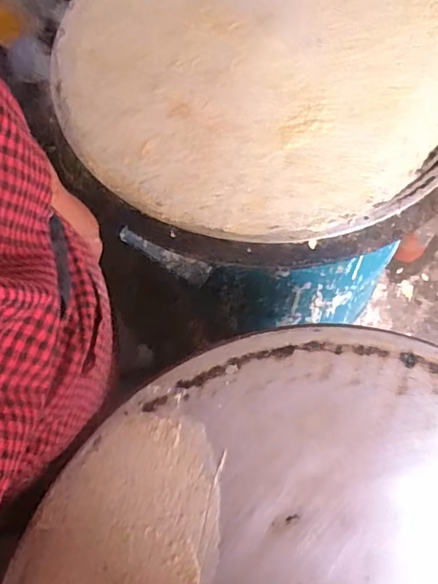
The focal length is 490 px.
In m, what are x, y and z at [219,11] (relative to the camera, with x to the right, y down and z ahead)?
(0.008, -0.403, 0.727)

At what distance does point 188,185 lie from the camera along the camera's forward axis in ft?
2.12

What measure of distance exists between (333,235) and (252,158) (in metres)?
0.15

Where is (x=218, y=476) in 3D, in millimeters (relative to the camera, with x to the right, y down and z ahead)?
(4, 187, 487)

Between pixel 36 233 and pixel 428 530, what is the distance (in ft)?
1.41

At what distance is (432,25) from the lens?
708mm

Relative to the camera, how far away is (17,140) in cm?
30.3

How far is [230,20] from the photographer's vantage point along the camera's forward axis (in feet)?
2.36

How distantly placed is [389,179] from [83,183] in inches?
16.05

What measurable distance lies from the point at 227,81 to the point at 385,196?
0.27 metres

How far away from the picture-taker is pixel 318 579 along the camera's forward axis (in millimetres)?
437

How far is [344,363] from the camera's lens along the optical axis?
1.701 ft

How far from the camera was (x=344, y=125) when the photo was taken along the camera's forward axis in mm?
644

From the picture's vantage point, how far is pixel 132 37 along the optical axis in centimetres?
74.3

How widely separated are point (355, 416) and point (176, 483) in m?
0.20

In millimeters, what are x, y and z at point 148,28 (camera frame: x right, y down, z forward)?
(-94, -382, 745)

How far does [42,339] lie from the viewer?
0.29 meters
